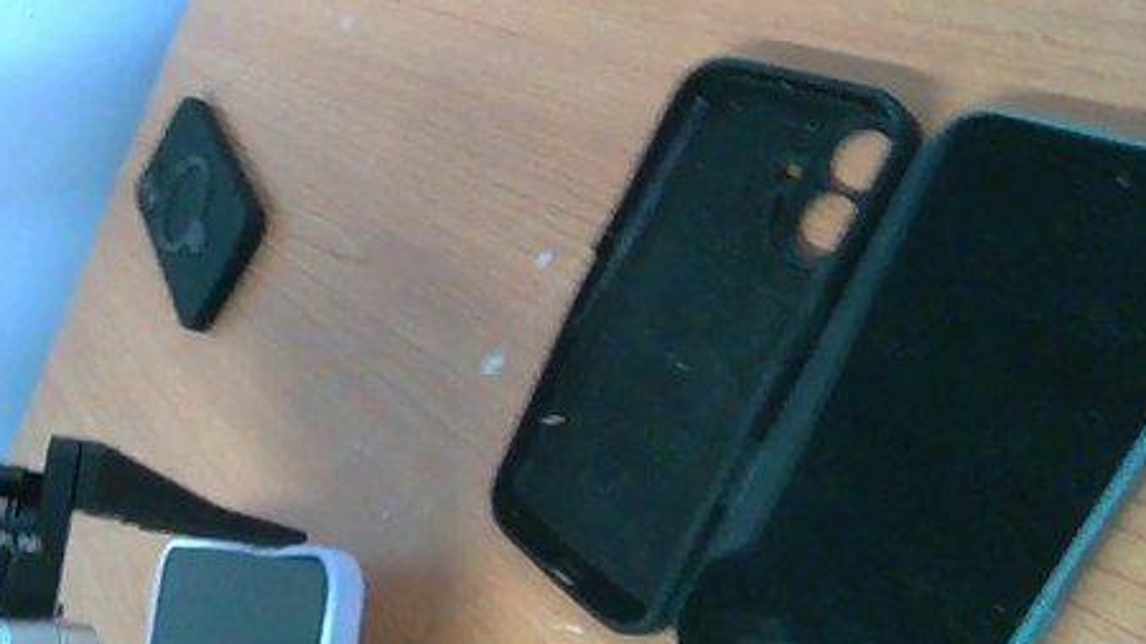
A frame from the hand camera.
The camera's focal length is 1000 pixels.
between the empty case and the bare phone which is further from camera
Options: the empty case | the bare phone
the empty case

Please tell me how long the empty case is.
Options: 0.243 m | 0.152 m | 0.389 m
0.152 m

